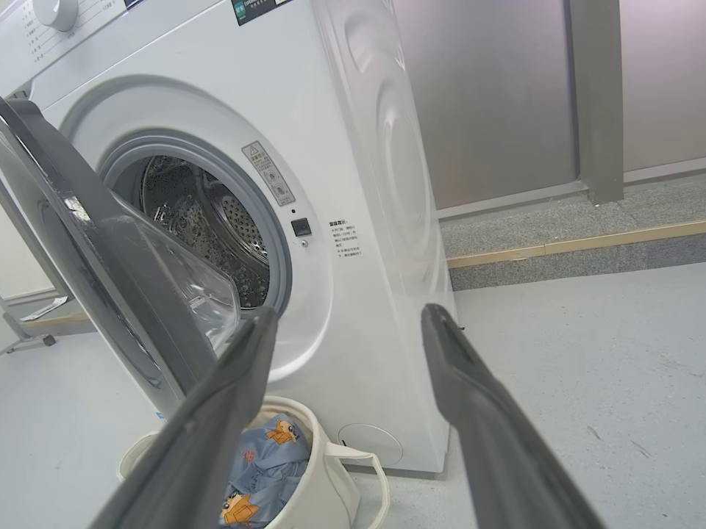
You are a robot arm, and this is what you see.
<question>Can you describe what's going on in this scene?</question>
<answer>A white front-loading appliance stands open on a pale floor, with its metal drum visible. Below it is a cream-coloured basket with blue patterned fabric inside. Two dark gripper fingers reach in from the bottom of the view, and grey panels stand behind a raised ledge on the right.</answer>
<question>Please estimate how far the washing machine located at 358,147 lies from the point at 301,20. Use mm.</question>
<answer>134 millimeters.</answer>
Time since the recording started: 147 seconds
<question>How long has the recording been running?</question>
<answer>The recording has been running for 147 seconds.</answer>
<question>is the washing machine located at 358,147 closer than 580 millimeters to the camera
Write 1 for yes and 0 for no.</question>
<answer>1</answer>
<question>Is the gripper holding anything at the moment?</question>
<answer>No, its two fingers are apart with nothing held between them.</answer>
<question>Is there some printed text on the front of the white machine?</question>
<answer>Yes, there is.</answer>
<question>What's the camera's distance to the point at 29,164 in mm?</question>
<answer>246 millimeters.</answer>
